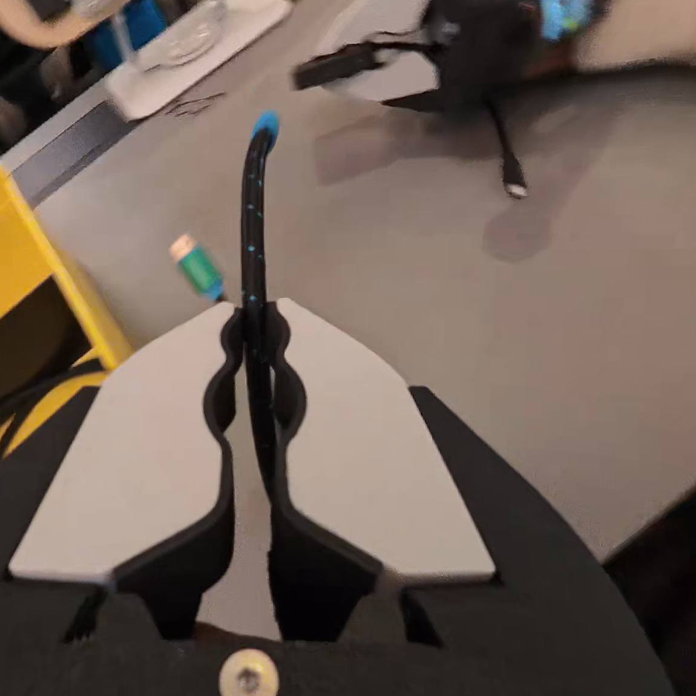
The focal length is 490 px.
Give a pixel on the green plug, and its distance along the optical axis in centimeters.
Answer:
(197, 270), 34.5 centimeters

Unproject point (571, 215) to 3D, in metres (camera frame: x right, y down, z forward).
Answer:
(0.126, -0.080, 0.324)

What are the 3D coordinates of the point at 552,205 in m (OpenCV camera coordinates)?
(0.119, -0.088, 0.331)

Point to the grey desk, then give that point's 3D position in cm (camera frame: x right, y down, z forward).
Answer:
(524, 328), at (9.1, -1.1, 29.3)

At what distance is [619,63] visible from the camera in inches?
13.92

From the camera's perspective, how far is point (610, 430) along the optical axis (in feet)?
0.848

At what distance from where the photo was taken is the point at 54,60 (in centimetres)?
214.5

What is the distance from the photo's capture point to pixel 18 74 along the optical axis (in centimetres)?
145.4

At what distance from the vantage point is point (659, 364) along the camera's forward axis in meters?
0.269

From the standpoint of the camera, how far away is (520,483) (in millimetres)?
82

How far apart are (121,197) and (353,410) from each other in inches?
18.22

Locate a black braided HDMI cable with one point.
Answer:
[256, 240]

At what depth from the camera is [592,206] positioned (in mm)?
324

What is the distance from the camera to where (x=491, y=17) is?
0.996 feet

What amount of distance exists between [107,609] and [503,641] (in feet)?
0.152
